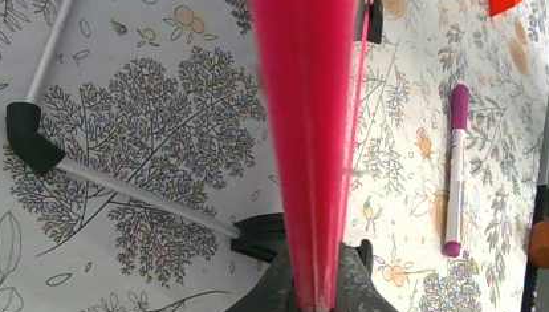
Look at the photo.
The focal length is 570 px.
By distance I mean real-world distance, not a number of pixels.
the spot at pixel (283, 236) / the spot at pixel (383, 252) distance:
8.4 cm
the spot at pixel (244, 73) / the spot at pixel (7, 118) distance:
12.0 cm
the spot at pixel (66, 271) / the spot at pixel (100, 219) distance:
2.3 cm
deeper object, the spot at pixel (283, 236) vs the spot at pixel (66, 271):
The spot at pixel (283, 236)
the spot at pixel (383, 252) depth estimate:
32.5 cm
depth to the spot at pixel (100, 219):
21.6 cm
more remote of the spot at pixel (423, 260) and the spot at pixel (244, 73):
The spot at pixel (423, 260)
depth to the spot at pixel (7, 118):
20.3 cm
